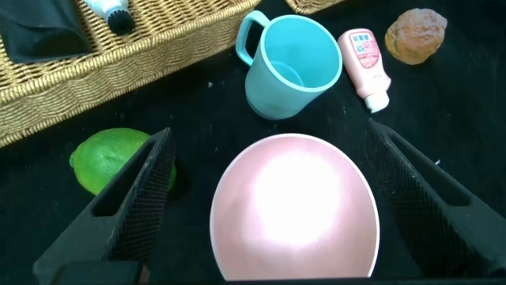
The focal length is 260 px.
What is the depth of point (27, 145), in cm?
24.0
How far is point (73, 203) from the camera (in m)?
0.24
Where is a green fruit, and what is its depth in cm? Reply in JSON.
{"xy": [100, 155], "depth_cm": 19.9}
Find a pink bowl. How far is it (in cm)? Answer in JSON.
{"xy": [296, 224], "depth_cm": 27.2}
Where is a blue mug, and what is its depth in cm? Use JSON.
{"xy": [296, 64], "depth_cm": 29.7}
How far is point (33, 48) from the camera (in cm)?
24.1
